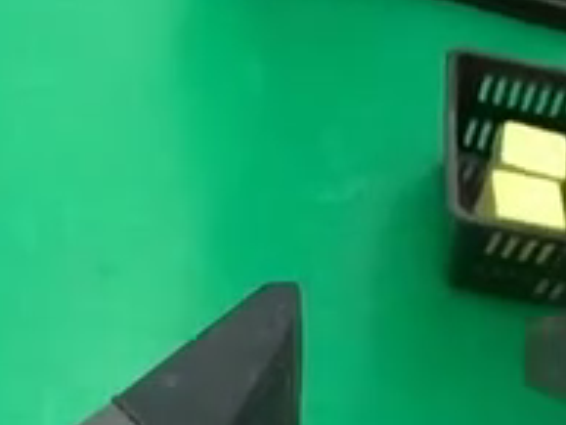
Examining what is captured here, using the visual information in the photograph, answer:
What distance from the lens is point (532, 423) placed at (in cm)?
35.6

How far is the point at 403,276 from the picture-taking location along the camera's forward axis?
15.57 inches

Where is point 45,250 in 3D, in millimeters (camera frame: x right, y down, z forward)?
(-90, 14, 372)

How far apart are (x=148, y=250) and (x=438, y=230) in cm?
12.8

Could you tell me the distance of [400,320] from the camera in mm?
379

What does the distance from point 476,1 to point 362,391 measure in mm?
287

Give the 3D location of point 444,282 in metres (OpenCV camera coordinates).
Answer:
(0.068, 0.029, 0.397)

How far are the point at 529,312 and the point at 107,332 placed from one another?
172 millimetres

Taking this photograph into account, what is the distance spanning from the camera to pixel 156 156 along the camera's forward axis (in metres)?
0.417

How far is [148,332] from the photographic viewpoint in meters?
0.355

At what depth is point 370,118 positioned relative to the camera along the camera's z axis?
462 millimetres

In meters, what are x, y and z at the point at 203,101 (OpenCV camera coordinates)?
(-0.036, -0.053, 0.449)

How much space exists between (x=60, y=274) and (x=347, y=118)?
0.163 meters

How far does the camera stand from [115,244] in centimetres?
38.0

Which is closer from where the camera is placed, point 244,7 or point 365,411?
point 365,411

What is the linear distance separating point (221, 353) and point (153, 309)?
280 millimetres

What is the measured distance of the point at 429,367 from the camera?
0.365 metres

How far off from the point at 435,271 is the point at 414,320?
0.099 ft

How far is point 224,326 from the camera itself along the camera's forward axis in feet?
0.311
